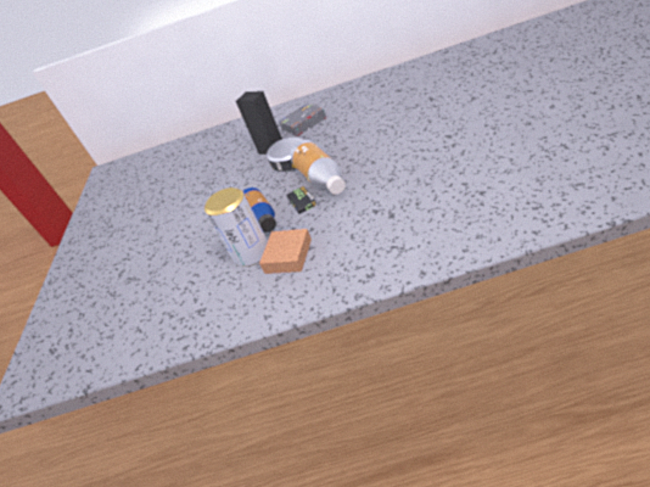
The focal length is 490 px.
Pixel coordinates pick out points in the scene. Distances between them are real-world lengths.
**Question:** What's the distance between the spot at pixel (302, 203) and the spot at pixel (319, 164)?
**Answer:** 77 mm

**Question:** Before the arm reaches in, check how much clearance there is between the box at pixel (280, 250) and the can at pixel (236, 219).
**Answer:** 6 mm

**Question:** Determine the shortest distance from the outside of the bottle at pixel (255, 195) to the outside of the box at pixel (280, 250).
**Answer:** 25 mm

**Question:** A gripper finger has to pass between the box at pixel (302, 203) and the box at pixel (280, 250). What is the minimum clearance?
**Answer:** 70 mm

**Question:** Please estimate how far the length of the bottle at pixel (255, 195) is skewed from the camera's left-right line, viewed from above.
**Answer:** 65 deg

